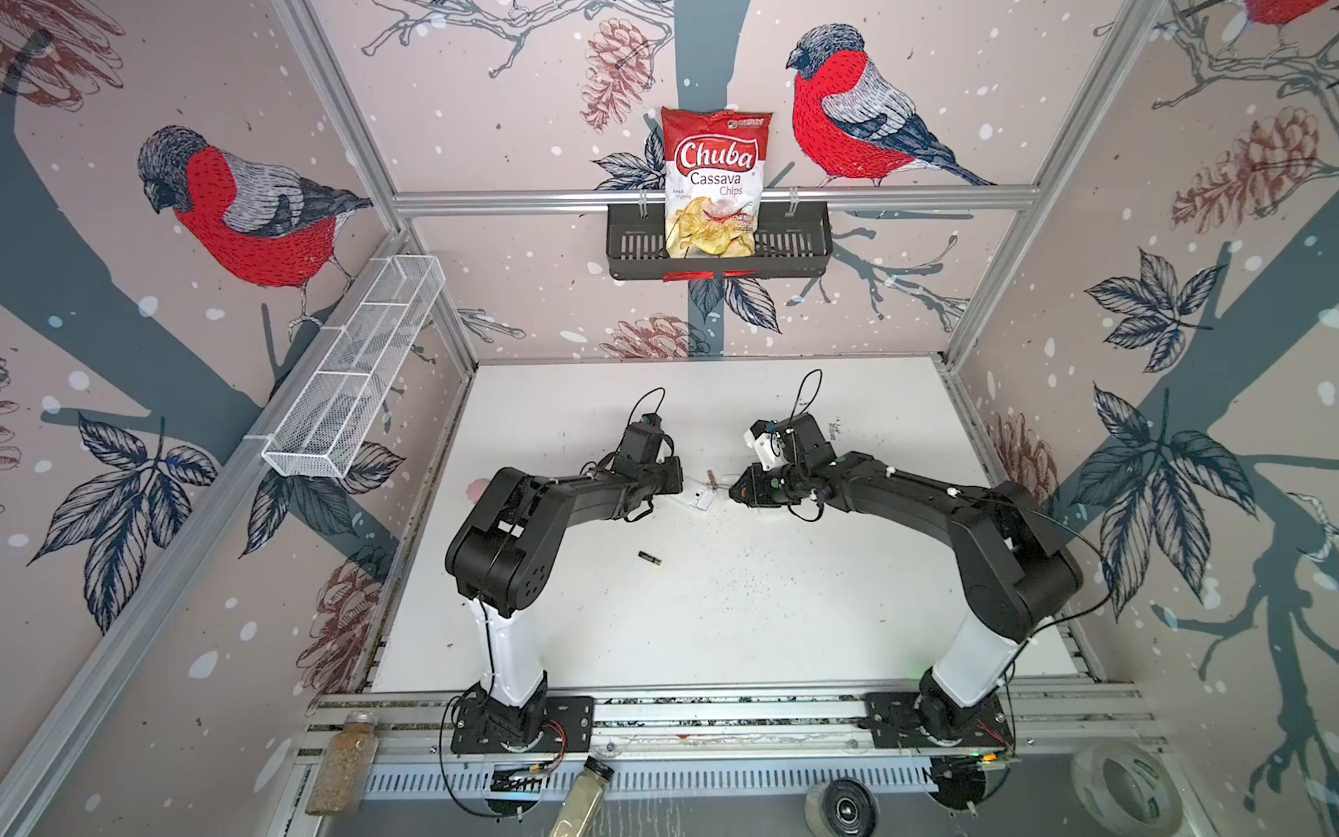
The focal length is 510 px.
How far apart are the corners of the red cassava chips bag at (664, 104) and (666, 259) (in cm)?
24.4
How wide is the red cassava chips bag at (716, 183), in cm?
17.2
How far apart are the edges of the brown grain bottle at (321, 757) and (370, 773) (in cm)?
6.7
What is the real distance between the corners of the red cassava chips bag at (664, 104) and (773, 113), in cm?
18.4
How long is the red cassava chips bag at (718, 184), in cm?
24.2
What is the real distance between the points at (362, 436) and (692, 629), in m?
0.58
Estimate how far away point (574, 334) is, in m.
1.23
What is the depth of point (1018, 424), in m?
1.03
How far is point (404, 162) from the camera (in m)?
0.92
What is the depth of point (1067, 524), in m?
0.91
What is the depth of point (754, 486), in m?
0.82
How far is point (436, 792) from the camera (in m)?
0.70
